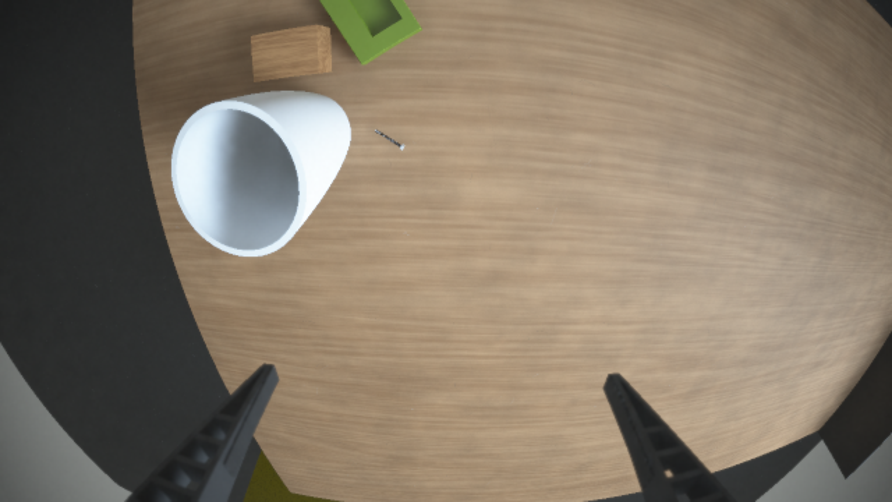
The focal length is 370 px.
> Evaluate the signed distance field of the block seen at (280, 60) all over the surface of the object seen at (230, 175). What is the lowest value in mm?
11
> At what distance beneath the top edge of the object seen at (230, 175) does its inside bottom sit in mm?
126
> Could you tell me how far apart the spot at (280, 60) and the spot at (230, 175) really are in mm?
90
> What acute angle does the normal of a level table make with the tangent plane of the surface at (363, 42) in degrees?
89
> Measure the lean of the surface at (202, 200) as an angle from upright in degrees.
1
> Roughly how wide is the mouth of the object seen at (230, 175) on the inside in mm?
81
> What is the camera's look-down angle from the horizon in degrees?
61
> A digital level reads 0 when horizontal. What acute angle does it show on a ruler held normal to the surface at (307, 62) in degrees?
90
